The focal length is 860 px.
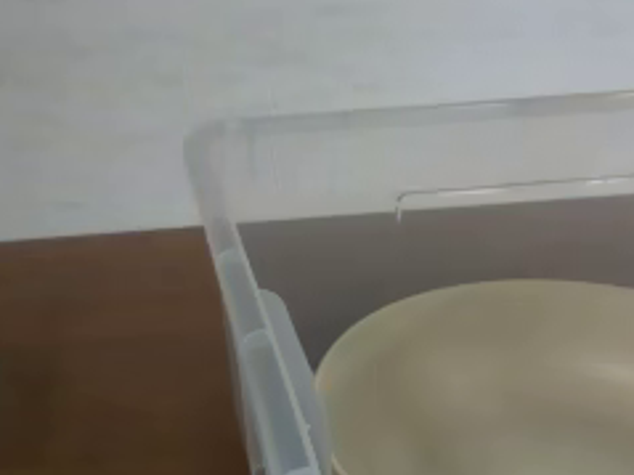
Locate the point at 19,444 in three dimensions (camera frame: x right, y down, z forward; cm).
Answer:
(-14.0, 9.7, 38.4)

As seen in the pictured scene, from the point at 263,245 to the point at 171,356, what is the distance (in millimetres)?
98

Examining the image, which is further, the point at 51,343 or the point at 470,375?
the point at 51,343

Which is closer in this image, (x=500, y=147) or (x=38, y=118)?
(x=500, y=147)

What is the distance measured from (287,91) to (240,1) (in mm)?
68

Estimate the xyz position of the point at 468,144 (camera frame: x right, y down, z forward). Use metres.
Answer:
(0.065, -0.040, 0.406)

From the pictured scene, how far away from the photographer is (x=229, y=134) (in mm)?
379

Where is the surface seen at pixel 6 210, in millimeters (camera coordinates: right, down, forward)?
(-220, -20, 592)

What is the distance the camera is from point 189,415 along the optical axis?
0.410 meters

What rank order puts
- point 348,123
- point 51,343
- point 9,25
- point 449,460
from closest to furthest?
1. point 449,460
2. point 348,123
3. point 51,343
4. point 9,25

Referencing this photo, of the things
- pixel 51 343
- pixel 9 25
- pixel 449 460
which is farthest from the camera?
pixel 9 25

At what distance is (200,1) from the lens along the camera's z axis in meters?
0.567

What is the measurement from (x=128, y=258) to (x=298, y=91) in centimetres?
16.2

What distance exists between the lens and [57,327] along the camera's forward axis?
0.486m

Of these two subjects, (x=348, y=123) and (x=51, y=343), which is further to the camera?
(x=51, y=343)

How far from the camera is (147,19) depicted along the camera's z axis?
1.851 feet

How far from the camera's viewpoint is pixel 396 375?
37.2 cm

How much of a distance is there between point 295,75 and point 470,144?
0.723 ft

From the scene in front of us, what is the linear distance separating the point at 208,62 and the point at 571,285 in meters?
0.292

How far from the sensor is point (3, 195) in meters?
0.586

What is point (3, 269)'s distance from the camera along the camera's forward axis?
55.4 cm

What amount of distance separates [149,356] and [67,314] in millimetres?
75

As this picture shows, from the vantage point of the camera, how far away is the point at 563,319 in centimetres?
40.2
